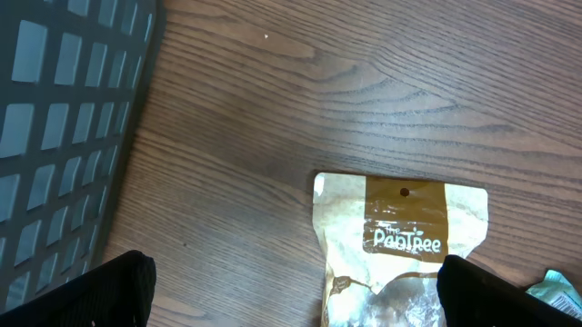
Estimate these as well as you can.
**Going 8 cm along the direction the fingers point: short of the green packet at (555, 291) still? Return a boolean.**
True

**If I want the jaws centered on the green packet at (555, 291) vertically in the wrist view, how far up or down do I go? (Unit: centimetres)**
Down: 15.6 cm

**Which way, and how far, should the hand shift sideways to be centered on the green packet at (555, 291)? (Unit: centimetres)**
Right: 24.8 cm

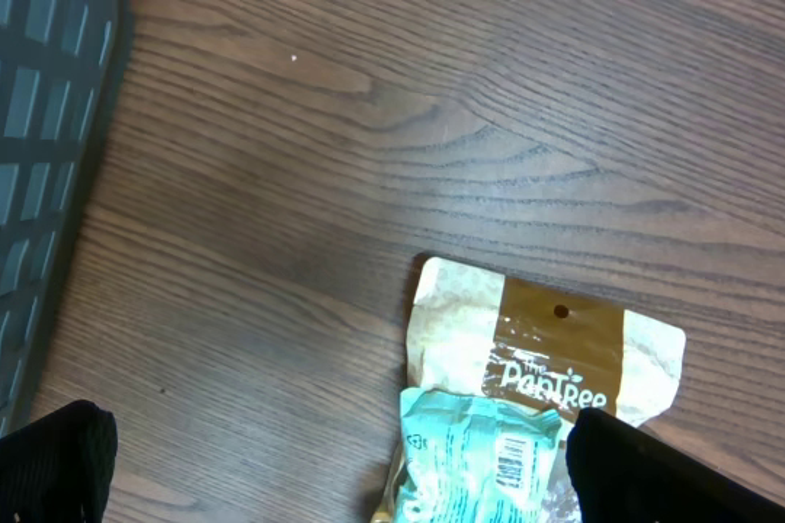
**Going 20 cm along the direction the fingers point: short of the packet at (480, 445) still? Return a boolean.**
False

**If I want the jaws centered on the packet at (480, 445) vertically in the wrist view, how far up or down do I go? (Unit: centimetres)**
Down: 11.4 cm

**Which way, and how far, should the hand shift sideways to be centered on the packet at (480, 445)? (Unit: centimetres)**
Right: 7.3 cm

